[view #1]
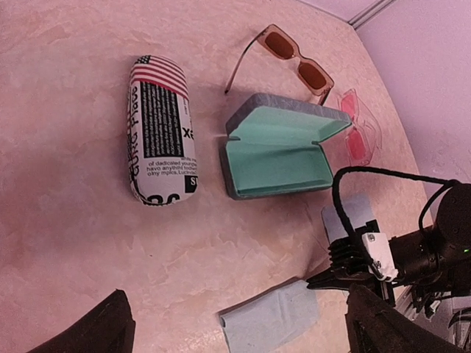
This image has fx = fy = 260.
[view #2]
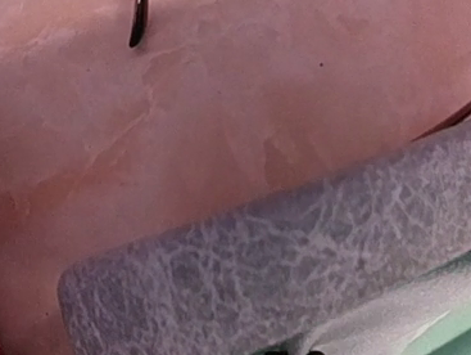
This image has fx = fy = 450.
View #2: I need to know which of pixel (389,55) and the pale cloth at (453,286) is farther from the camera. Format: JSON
{"value": "pixel (389,55)"}
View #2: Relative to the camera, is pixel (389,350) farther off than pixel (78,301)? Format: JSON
{"value": true}
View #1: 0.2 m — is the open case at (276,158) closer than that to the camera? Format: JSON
{"value": false}
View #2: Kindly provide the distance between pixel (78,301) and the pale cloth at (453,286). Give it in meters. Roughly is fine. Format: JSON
{"value_m": 0.09}
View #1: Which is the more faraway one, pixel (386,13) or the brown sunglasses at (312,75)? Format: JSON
{"value": "pixel (386,13)"}
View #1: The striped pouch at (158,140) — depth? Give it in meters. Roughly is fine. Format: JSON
{"value_m": 0.22}
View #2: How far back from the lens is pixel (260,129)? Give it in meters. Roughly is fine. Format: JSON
{"value_m": 0.14}
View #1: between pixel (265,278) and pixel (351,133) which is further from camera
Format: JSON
{"value": "pixel (351,133)"}
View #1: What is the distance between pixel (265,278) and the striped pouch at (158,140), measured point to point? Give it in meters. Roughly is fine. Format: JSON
{"value_m": 0.19}
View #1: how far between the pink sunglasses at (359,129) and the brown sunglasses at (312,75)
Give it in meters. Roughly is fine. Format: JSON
{"value_m": 0.12}
